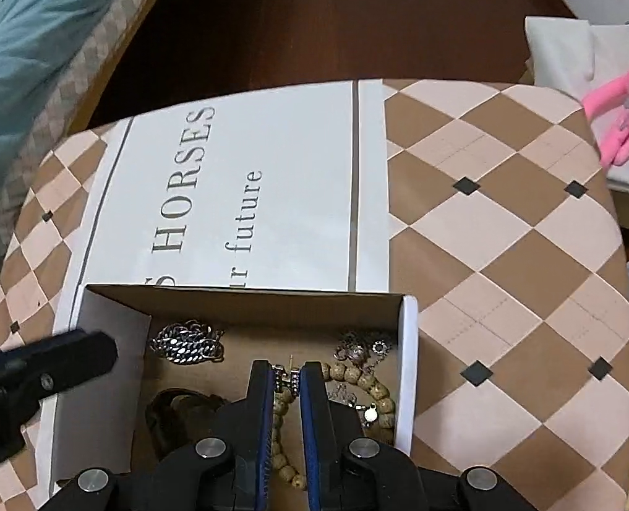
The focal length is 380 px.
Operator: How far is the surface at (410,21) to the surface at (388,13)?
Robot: 8.0 cm
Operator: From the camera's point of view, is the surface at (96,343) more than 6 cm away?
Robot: yep
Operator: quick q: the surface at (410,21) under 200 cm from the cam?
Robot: yep
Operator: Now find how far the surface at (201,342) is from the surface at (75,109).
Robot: 48.3 cm
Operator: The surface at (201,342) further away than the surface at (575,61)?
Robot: nope
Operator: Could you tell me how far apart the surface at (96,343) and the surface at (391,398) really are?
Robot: 15.0 cm
